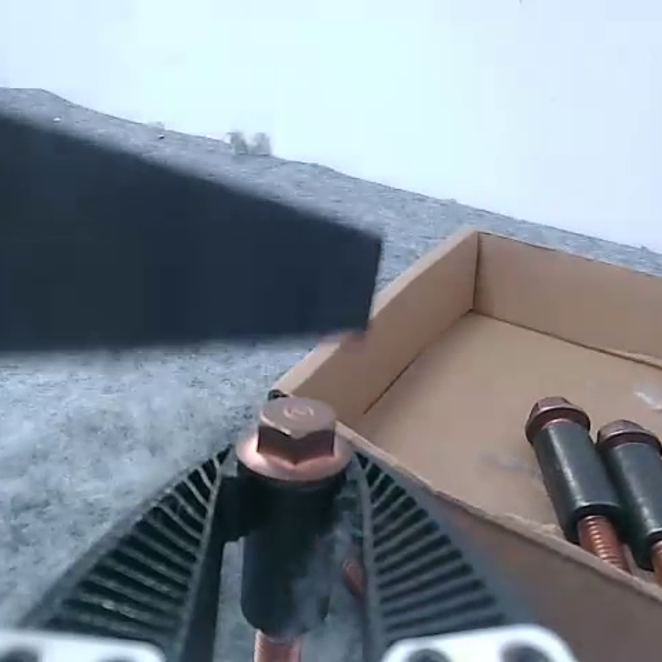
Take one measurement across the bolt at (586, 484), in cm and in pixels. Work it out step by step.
Real span ~ 1.7 cm
Opposite edges: (551, 497), (609, 476)
Apparent span = sqrt((609 - 551)**2 + (497 - 476)**2) = 62 px
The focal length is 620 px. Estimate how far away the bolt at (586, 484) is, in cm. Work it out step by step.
Depth = focal length * real span / apparent span = 620 * 1.7 / 62 = 17.0 cm
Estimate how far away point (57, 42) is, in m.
0.533
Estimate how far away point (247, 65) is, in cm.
44.3
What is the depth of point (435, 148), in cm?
39.6
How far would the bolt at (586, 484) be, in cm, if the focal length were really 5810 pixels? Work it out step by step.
Depth = focal length * real span / apparent span = 5810 * 1.7 / 62 = 159.3 cm
